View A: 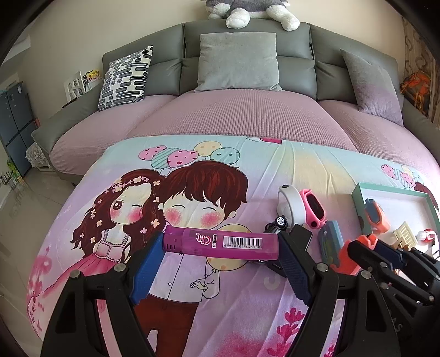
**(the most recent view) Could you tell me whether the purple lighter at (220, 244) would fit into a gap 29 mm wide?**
Yep.

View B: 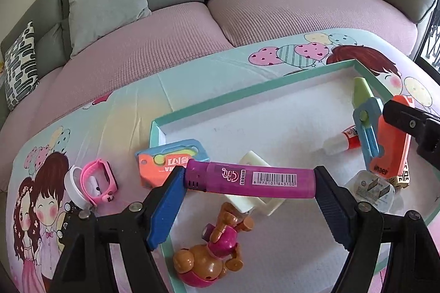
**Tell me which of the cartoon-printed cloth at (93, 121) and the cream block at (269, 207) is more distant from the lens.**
The cartoon-printed cloth.

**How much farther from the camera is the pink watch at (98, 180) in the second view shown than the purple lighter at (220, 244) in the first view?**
84 mm.

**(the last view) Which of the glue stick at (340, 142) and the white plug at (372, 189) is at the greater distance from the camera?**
The glue stick.

